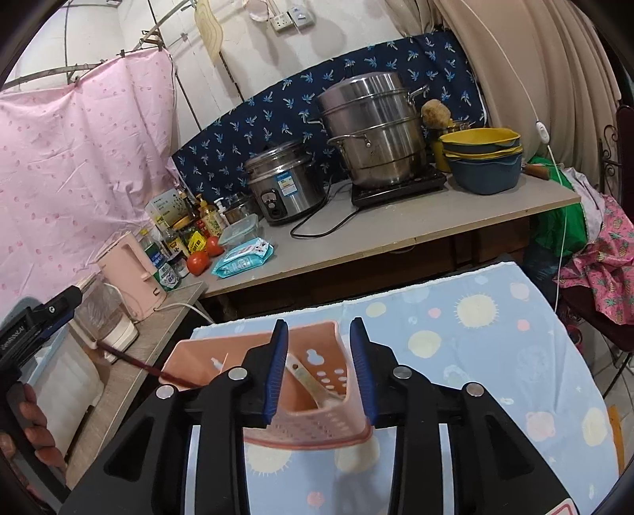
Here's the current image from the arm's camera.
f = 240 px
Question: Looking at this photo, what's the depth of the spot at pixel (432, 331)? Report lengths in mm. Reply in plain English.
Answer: Relative to the camera, the spot at pixel (432, 331) sits at a depth of 301 mm.

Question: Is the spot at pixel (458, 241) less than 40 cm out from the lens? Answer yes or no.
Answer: no

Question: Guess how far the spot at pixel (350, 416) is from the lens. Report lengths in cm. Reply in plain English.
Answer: From where the picture was taken, the spot at pixel (350, 416) is about 18.5 cm away.

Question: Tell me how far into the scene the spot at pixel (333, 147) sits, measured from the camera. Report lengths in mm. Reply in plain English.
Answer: Seen from the camera, the spot at pixel (333, 147) lies at a depth of 945 mm.

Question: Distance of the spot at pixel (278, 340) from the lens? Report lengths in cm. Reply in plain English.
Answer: The spot at pixel (278, 340) appears at a camera distance of 9.9 cm.

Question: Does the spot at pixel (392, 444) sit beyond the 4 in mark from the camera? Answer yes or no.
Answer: yes

